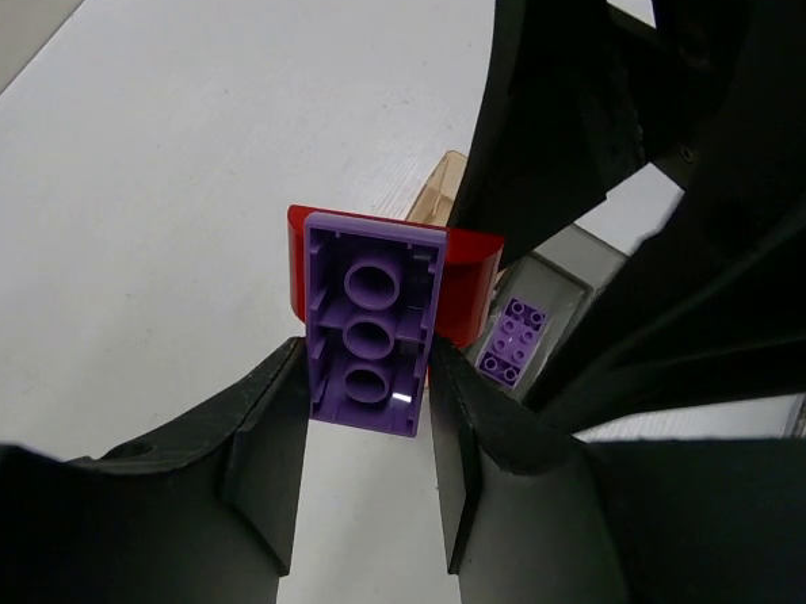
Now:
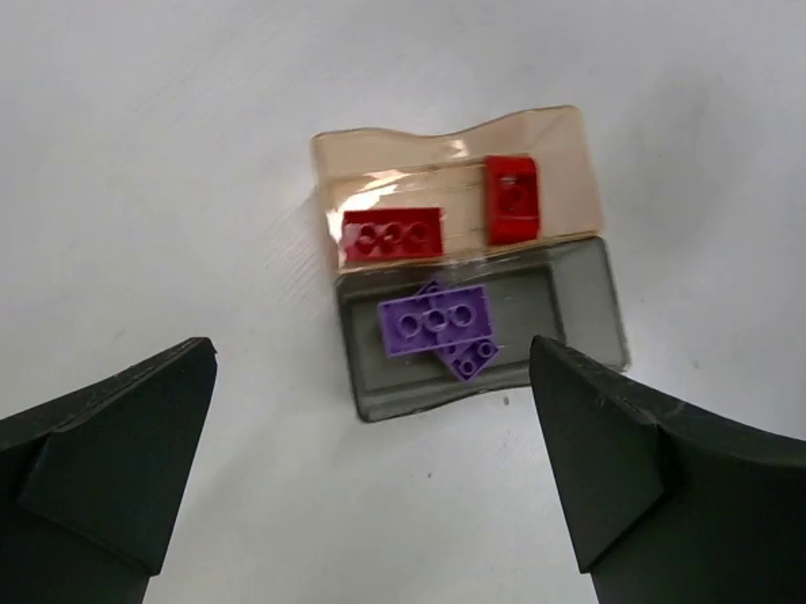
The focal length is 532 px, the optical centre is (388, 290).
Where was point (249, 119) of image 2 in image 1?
[216, 235]
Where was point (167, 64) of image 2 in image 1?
[142, 210]
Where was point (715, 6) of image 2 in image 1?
hidden
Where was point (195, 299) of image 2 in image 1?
[203, 391]
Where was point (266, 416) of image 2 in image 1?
hidden
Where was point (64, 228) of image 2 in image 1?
[87, 359]
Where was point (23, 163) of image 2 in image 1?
[47, 316]
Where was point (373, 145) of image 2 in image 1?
hidden
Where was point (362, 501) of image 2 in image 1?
[381, 529]
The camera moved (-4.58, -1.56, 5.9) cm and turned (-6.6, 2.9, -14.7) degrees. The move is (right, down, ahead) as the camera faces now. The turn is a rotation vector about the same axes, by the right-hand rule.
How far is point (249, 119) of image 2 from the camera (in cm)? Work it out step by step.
Match in image 1: (216, 235)
Lens distortion: small
Without the rotation = (216, 235) rotated by (6.6, -2.9, 14.7) degrees = (210, 124)
Disparity in x = 210 − 249 = -39 px
Pixels from centre = 210 − 388 = -178 px
Depth = (focal length × move right − pixels from centre × move ahead) ÷ disparity = (532 × (-4.58) − (-178) × 5.9) ÷ (-39) = (-2436.56 − (-1050.2)) ÷ (-39) = -1386.36 ÷ (-39) = 35.5 cm
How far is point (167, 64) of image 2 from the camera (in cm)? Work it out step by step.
Match in image 1: (142, 210)
Lens distortion: small
Without the rotation = (142, 210) rotated by (6.6, -2.9, 14.7) degrees = (139, 76)
Disparity in x = 139 − 167 = -28 px
Pixels from centre = 139 − 388 = -249 px
Depth = (focal length × move right − pixels from centre × move ahead) ÷ disparity = (532 × (-4.58) − (-249) × 5.9) ÷ (-28) = (-2436.56 − (-1469.1)) ÷ (-28) = -967.46 ÷ (-28) = 34.6 cm
